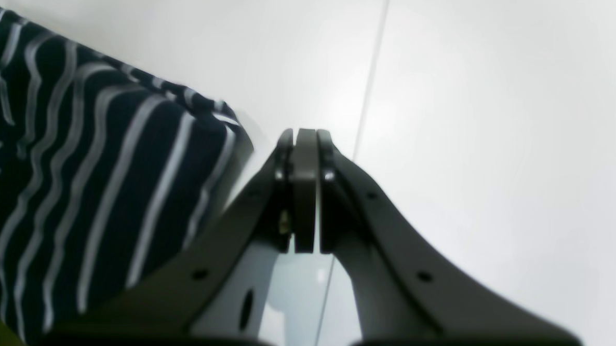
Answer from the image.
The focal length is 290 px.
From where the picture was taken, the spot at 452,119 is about 187 mm away.
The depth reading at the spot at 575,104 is 179 mm.
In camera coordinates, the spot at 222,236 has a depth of 68 mm.
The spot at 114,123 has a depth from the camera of 193 mm.
